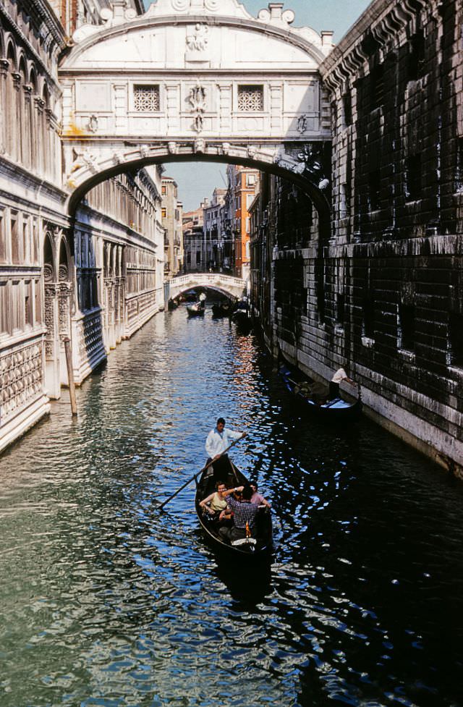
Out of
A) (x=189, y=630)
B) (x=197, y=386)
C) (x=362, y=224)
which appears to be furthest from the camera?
(x=197, y=386)

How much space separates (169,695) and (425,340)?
10985 mm

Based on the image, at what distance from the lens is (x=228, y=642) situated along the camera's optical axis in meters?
9.16

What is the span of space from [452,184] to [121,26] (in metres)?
12.6

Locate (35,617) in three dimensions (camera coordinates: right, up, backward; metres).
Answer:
(-2.33, -3.14, -9.74)

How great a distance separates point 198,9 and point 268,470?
570 inches

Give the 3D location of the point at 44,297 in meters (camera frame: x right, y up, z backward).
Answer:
(-5.17, 1.54, -22.64)

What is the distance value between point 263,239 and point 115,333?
48.0 ft

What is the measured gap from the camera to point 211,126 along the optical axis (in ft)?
81.3

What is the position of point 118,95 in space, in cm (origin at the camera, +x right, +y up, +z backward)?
(-339, 772, -2448)

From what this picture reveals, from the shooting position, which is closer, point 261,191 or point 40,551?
point 40,551

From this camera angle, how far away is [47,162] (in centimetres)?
2266

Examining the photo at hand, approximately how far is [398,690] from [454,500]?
6.47 meters

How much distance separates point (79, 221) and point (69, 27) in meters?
6.10

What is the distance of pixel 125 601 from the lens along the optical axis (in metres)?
10.3

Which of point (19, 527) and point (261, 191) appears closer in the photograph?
point (19, 527)

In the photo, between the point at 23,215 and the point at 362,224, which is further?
the point at 362,224

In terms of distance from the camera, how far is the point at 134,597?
10.4 meters

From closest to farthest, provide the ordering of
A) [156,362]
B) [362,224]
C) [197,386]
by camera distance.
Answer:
[362,224] → [197,386] → [156,362]

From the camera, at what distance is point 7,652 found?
8820 mm

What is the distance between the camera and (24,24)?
63.3 ft

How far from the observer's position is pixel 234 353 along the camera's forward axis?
124 feet

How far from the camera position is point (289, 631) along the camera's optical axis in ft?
31.1
